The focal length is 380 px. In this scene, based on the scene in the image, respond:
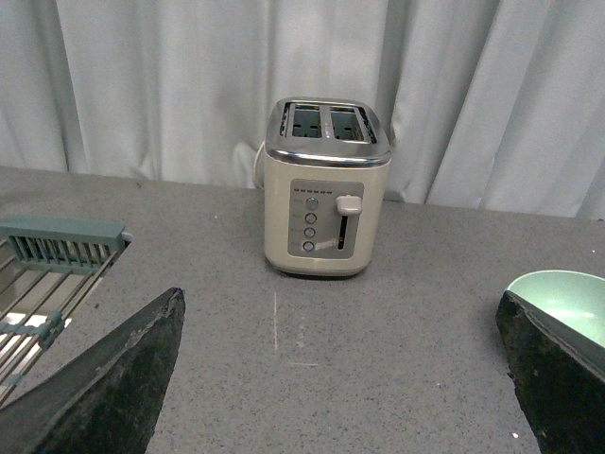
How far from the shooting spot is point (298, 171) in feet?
1.384

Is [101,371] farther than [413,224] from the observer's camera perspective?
No

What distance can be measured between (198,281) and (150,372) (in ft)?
1.442

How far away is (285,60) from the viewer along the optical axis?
24.04 inches

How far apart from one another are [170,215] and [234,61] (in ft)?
0.915

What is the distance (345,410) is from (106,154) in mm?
646

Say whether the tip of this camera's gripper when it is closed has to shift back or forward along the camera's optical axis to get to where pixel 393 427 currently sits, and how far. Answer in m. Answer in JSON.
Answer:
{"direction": "forward", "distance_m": 0.245}

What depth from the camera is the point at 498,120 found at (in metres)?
0.605

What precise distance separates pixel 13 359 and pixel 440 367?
0.477m

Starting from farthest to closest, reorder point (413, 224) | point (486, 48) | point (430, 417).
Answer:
point (413, 224) → point (486, 48) → point (430, 417)

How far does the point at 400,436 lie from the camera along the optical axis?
340mm

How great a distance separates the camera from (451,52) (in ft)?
1.874

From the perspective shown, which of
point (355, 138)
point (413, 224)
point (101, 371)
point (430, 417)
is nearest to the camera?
point (101, 371)

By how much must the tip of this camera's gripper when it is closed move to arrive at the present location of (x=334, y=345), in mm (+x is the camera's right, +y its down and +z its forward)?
(26, 109, 324)

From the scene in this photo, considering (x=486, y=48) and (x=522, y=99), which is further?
(x=522, y=99)

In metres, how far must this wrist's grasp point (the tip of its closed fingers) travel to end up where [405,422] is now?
0.309

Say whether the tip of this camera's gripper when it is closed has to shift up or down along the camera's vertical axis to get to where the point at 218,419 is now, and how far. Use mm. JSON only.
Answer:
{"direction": "down", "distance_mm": 153}

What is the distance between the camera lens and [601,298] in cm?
44.8

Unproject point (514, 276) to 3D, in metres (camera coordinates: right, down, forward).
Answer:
(0.314, 0.065, 0.553)

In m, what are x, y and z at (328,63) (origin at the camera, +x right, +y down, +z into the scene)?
(0.043, -0.272, 0.607)

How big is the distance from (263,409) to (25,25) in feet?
2.316

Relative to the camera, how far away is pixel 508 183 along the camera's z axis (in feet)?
2.235

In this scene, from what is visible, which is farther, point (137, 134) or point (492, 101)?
point (137, 134)

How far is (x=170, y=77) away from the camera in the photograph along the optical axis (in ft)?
2.107

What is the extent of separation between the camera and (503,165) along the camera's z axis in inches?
26.29

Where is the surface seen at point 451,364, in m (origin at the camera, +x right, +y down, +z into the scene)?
(0.164, 0.145, 0.413)

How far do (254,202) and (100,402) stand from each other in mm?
643
